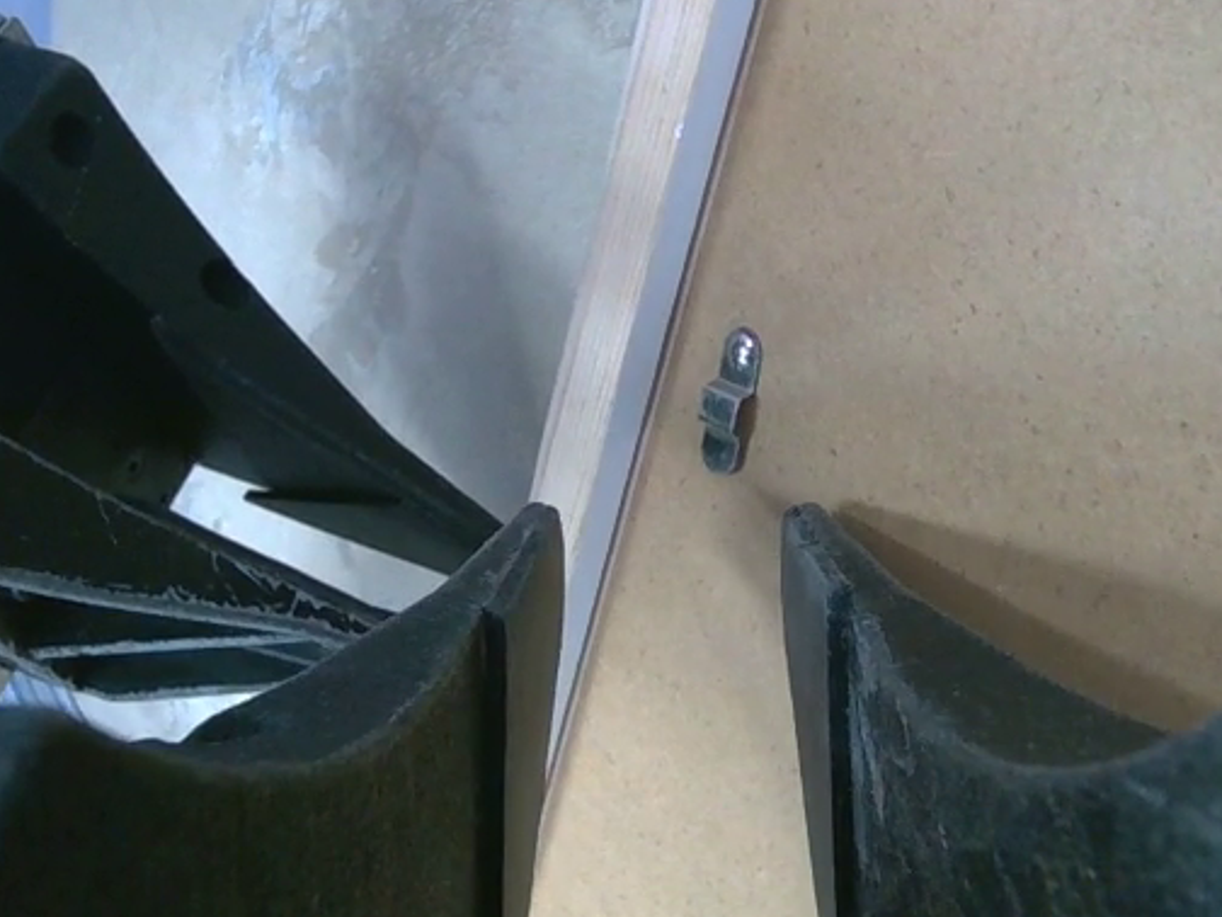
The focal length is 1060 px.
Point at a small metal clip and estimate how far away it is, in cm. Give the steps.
Location: (731, 394)
Opposite edges: (718, 471), (738, 329)
Size in the image = sqrt((738 - 718)^2 + (471 - 329)^2) = 143 px
Actual size ≈ 2.2 cm
Depth = focal length * actual size / size in the image = 1060 * 2.2 / 143 = 16.3 cm
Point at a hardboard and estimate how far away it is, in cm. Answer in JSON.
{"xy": [1196, 236], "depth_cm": 11.3}
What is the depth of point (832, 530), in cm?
13.0
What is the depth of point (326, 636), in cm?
17.2
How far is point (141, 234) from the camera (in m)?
0.156
